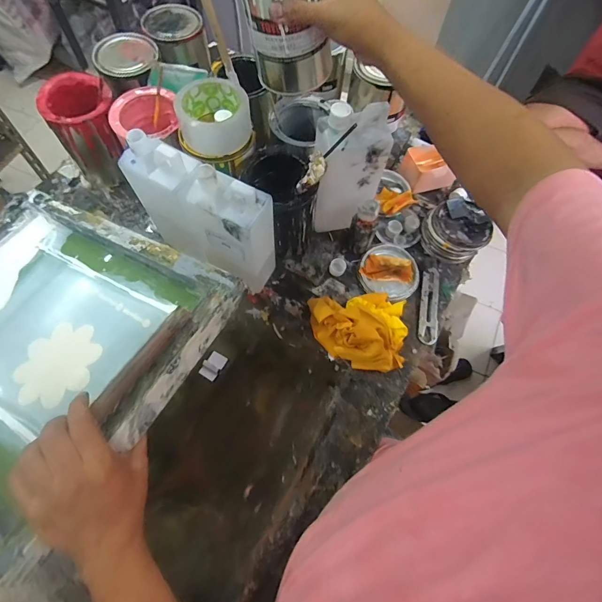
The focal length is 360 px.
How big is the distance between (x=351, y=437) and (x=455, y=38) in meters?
1.976

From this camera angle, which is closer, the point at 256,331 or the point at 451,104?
the point at 451,104

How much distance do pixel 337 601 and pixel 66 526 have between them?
235 mm

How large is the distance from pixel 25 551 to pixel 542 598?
398 mm

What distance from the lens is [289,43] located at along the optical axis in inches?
17.53

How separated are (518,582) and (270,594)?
361 mm

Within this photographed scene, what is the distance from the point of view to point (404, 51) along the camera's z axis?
1.227ft

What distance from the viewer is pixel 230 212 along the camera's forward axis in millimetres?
426

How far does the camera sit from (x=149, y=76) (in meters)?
0.581

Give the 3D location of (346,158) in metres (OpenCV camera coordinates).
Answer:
(0.061, -0.193, 0.482)

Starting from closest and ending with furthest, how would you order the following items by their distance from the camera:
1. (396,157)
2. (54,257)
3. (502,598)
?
1. (502,598)
2. (54,257)
3. (396,157)

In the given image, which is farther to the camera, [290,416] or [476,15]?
[476,15]

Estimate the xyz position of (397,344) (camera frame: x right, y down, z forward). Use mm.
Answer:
(148, 68, 546)

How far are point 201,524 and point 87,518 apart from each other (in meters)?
0.295

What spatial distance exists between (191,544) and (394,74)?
0.672 m

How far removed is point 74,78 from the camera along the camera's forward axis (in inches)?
22.26

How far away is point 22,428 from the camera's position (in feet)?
1.378

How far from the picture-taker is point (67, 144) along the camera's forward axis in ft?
1.917

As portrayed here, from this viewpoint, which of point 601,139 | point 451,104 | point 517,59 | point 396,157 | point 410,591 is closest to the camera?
point 410,591

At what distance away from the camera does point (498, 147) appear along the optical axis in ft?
1.099

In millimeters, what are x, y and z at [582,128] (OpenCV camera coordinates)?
(949, -579, 1196)

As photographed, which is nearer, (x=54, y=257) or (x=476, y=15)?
(x=54, y=257)

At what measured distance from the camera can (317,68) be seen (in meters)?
0.512
